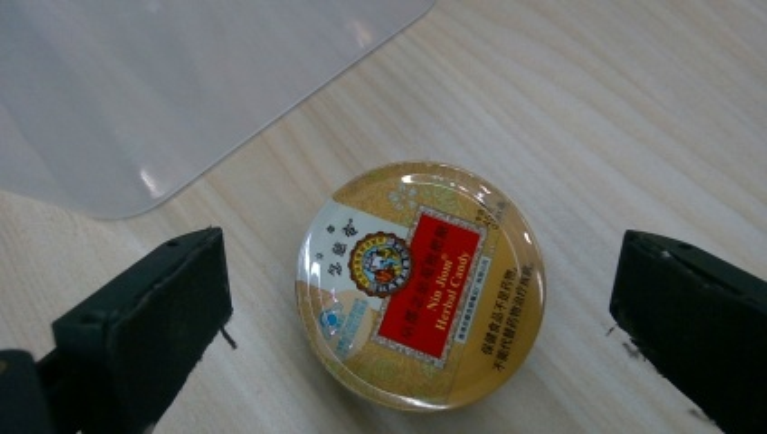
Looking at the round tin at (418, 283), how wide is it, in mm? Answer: 69 mm
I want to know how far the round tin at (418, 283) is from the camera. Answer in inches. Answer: 4.3 in
